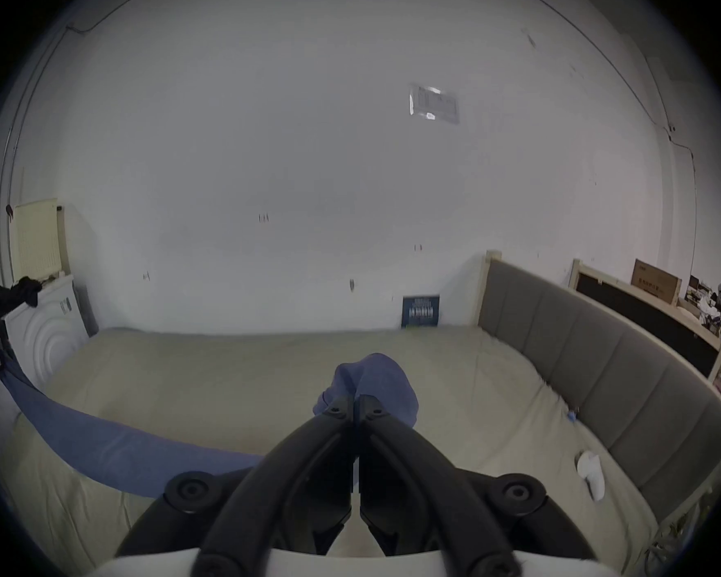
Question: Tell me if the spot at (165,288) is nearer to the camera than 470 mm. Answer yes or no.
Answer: No.

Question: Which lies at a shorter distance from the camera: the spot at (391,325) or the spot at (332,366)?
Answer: The spot at (332,366).

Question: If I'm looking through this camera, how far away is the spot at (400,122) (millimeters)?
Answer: 754 mm.

